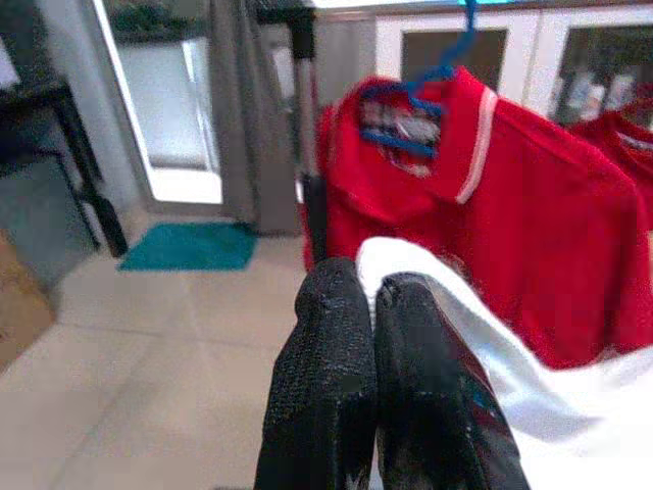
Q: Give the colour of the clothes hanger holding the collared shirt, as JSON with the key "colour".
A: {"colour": "blue"}
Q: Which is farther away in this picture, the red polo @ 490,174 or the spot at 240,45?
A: The spot at 240,45
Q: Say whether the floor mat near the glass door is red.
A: No, it's teal.
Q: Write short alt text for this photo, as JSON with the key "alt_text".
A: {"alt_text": "A black gripper holds white fabric in front of a red collared shirt on a hanger, in a room with a tiled floor."}
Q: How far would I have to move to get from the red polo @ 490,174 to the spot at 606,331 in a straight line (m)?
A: 0.170 m
